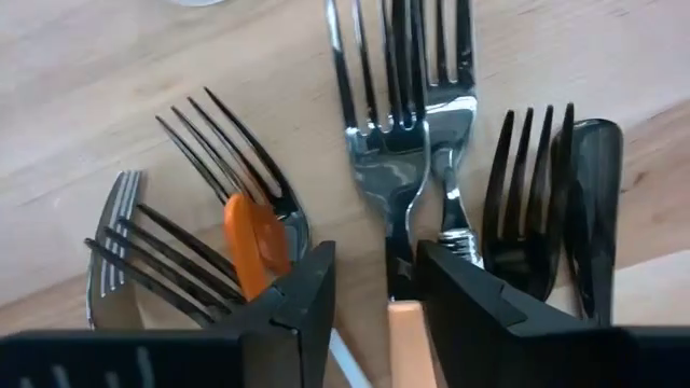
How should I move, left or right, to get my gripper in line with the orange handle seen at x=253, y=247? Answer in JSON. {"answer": "left"}
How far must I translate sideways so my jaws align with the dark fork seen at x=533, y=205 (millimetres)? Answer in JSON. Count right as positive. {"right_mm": 44}
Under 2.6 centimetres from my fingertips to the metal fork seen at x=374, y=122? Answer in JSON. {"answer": false}
